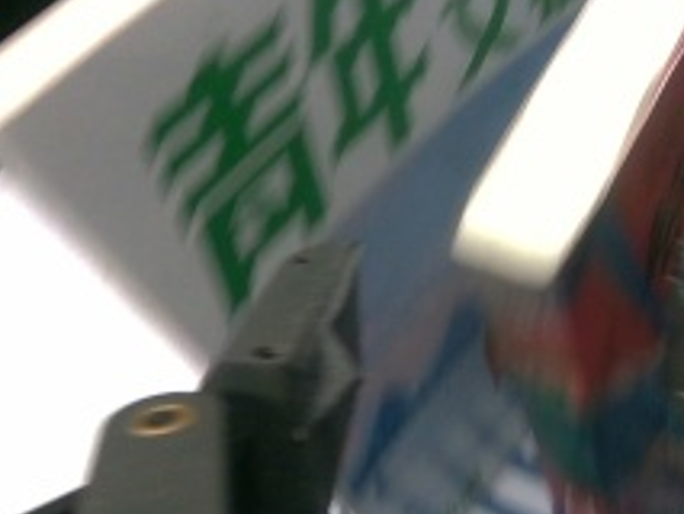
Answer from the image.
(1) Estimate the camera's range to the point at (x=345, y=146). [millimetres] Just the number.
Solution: 175
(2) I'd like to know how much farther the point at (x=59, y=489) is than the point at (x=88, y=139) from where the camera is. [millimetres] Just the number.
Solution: 281
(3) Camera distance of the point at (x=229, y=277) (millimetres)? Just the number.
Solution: 165
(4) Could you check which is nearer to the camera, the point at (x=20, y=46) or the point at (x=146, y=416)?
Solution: point at (x=146, y=416)
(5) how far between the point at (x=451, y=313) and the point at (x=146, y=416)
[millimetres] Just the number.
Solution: 175
